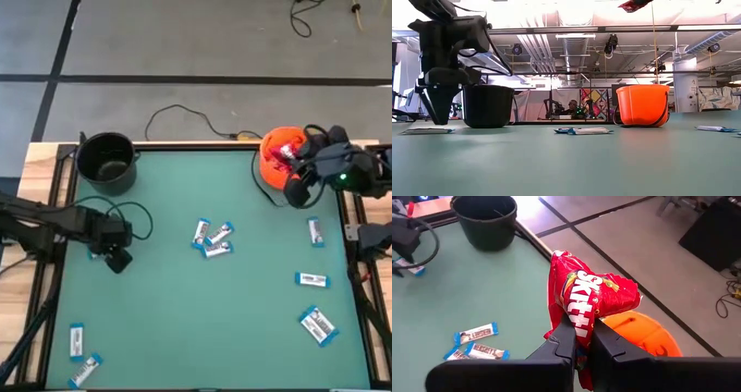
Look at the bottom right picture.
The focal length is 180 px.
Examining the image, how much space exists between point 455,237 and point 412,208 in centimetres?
15.4

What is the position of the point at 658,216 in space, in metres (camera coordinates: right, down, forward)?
(1.373, -1.159, 2.598)

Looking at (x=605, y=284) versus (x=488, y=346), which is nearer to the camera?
(x=605, y=284)

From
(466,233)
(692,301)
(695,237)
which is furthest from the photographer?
(695,237)

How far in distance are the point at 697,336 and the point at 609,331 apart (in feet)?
6.143

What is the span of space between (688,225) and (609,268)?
1727mm

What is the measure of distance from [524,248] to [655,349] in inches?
19.86

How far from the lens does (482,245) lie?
55.6 cm

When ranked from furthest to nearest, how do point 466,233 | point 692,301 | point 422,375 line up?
point 692,301 → point 466,233 → point 422,375

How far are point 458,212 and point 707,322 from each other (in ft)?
6.740

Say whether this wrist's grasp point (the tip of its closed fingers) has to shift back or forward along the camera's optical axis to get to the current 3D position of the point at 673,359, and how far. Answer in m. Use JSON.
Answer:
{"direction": "back", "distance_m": 0.073}

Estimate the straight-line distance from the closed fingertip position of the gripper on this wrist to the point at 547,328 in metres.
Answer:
0.380

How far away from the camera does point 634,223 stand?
7.731ft

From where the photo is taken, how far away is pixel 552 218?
6.913ft

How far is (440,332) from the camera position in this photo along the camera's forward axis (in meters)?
0.420

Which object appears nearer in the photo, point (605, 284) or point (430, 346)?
point (605, 284)

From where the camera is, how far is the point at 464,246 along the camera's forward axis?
1.897 ft

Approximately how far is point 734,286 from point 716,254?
41.5cm

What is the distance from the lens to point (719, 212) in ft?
5.928

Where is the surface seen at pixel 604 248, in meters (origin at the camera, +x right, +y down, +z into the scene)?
(0.423, -0.503, 1.953)

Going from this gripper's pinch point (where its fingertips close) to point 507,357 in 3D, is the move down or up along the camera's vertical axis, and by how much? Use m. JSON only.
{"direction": "down", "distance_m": 0.129}

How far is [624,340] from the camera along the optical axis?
2.82 inches

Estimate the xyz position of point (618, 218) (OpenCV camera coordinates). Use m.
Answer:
(0.706, -1.031, 2.370)

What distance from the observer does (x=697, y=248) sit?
2115 millimetres

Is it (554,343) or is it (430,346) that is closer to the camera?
(554,343)

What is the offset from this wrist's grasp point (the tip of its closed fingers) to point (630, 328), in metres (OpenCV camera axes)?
(0.136, 0.059, 0.290)

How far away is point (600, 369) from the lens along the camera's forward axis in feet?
0.241
